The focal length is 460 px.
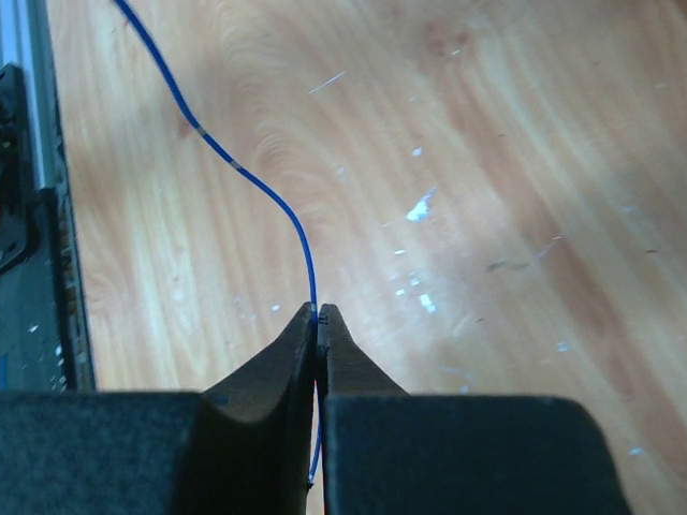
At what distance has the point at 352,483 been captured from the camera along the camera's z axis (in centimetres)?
3.0

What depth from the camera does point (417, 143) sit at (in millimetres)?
217

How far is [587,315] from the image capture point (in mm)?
170

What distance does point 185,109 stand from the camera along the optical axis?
297 mm

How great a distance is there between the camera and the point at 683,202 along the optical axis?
163 millimetres

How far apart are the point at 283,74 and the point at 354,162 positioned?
79mm

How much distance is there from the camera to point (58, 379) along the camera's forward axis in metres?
0.304

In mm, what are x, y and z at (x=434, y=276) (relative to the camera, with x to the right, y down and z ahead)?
(39, 8, 200)

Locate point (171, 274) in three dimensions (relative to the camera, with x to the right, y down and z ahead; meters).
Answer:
(-0.102, 0.010, 0.274)

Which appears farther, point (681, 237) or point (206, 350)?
point (206, 350)

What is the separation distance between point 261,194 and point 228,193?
2.4 cm

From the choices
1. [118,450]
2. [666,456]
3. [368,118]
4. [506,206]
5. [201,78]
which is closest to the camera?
[118,450]

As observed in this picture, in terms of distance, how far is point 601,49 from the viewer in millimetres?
187

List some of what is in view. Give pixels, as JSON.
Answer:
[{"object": "blue wire", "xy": [243, 172]}]

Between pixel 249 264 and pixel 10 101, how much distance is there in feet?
1.039

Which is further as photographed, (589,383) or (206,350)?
(206,350)

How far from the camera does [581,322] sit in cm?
17.0

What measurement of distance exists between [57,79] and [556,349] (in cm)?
42.8
